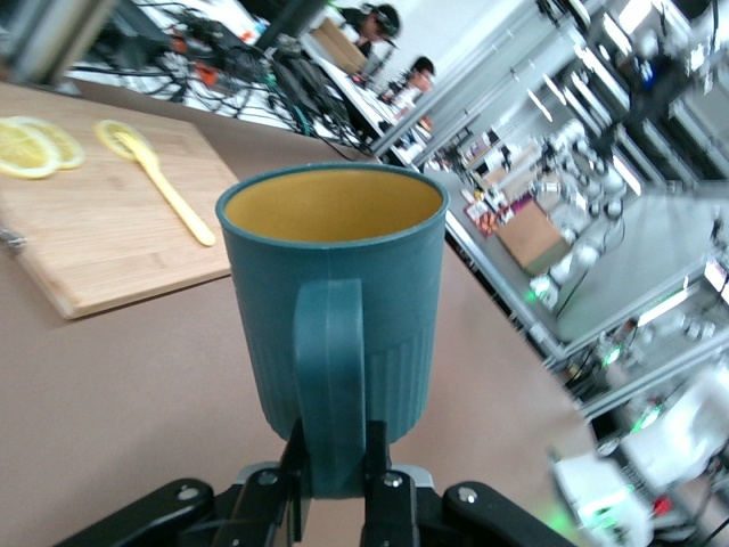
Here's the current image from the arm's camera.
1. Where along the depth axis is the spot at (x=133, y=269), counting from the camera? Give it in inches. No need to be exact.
It's roughly 15 in from the lens.
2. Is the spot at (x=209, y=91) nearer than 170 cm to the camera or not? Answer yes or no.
yes
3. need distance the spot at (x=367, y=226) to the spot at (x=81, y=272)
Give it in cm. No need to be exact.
Somewhere around 26 cm.
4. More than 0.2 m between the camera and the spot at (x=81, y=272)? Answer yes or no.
yes
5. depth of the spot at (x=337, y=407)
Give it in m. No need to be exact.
Depth: 0.12 m.
